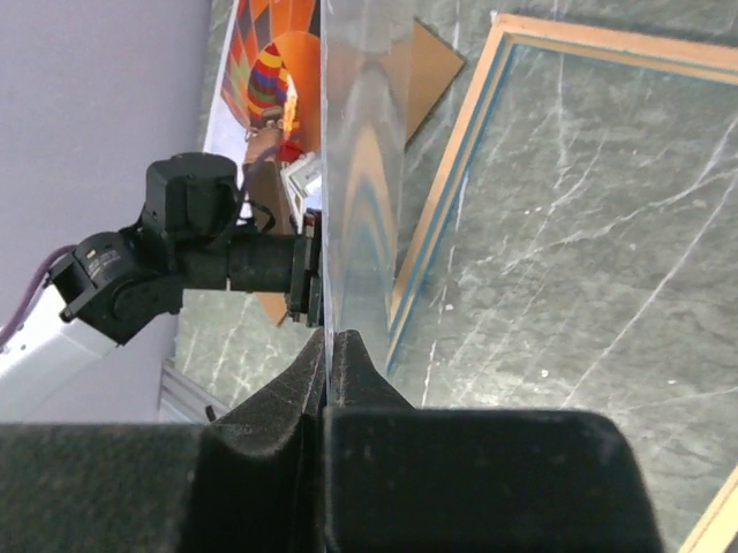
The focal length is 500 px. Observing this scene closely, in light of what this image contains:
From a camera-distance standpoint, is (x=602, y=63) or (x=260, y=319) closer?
(x=602, y=63)

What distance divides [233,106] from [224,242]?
1.226ft

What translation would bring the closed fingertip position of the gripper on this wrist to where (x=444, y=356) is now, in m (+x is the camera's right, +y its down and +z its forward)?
(0.086, 0.065, 0.369)

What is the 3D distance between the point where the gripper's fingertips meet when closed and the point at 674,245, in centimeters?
34.0

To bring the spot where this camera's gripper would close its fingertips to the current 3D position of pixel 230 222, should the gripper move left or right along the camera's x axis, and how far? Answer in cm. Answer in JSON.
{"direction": "left", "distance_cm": 11.2}

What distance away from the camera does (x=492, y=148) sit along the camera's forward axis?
0.48m

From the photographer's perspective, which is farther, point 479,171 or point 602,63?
point 479,171

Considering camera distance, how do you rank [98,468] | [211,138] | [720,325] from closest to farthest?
1. [98,468]
2. [720,325]
3. [211,138]

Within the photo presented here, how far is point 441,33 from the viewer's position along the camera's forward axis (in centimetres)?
50.9

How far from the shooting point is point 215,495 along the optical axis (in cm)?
3.7

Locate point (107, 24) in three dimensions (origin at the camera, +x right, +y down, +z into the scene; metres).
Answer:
(-0.369, -0.355, 0.689)

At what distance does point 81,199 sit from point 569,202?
0.65 metres

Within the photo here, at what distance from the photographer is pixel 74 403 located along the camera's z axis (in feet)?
2.55

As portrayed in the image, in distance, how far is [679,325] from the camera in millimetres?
384

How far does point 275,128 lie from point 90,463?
0.69 meters

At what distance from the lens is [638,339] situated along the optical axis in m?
0.40

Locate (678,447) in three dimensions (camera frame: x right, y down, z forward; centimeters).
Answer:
(23.7, 13.1, 38.6)

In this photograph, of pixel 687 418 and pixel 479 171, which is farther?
pixel 479 171

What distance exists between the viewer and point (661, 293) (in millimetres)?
391

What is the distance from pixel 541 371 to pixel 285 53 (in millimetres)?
505

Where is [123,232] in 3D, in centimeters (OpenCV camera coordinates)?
(-21.2, -3.8, 42.6)

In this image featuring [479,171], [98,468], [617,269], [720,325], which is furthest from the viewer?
[479,171]

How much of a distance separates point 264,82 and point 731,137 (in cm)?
54.5

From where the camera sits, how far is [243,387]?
2.438 ft

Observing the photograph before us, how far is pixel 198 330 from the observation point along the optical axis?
81.8cm

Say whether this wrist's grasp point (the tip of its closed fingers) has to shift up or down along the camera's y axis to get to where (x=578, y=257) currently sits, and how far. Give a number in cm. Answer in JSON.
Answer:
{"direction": "up", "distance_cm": 3.4}

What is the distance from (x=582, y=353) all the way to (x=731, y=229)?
0.471 ft
